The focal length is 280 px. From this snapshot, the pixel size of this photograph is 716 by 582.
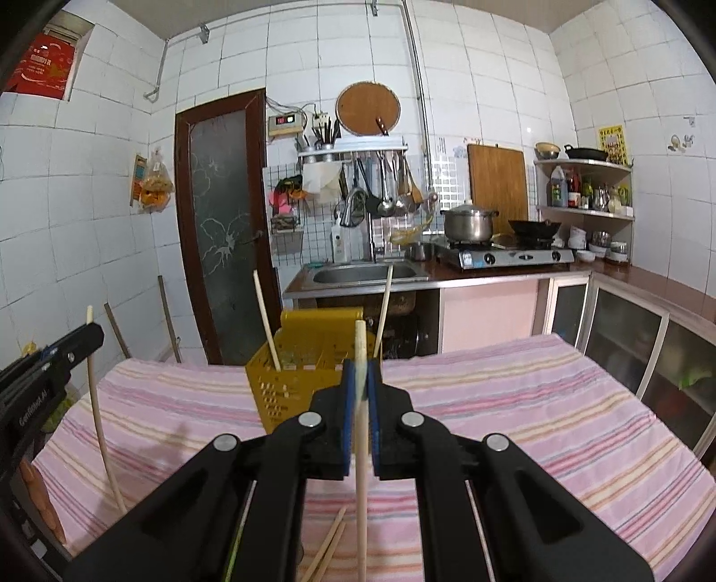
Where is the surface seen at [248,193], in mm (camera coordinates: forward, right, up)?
(1455, -654, 591)

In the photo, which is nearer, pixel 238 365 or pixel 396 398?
pixel 396 398

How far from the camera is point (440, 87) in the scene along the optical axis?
1303 millimetres

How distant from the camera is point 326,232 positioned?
1.522 m

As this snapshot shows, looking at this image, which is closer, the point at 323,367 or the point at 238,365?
the point at 323,367

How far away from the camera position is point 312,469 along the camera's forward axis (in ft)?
0.201

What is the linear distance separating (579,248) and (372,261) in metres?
1.405

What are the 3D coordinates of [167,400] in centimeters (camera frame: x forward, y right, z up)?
(38.3, -34.6, -19.2)

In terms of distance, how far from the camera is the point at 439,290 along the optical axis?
106.8cm

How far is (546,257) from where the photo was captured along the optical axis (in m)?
1.112

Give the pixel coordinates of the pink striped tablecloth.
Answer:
(515, 403)

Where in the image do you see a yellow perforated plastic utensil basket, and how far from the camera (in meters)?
[287,385], 0.282 meters

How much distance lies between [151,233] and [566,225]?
9.437 ft

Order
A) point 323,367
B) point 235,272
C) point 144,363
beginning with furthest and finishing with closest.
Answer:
point 235,272 > point 144,363 > point 323,367

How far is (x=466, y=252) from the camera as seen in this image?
1109mm

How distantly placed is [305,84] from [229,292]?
4.536 ft

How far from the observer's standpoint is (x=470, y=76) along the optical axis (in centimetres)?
127.7

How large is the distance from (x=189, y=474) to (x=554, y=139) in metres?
2.310

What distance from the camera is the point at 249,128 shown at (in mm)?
1332
